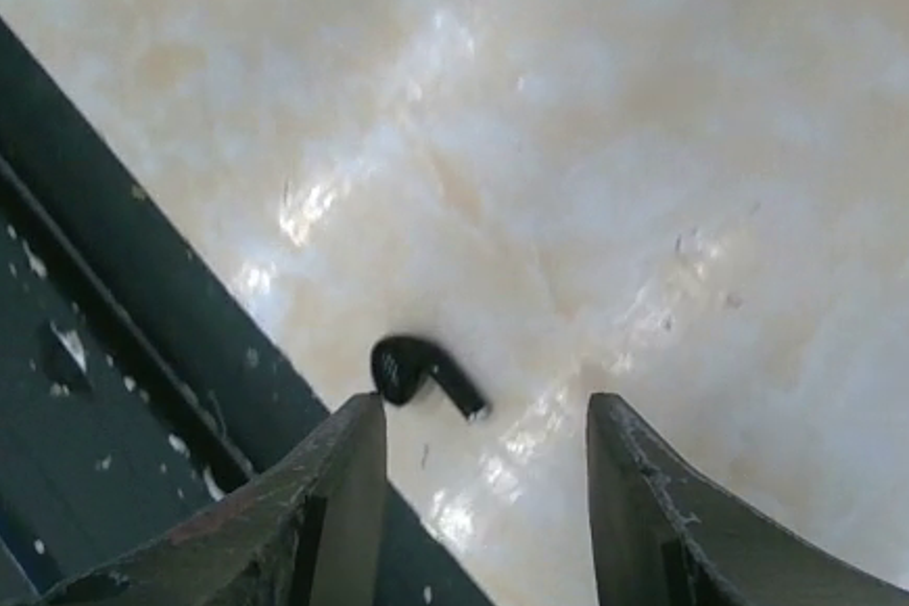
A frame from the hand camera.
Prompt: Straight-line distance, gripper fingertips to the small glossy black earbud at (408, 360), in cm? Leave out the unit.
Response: 8.1

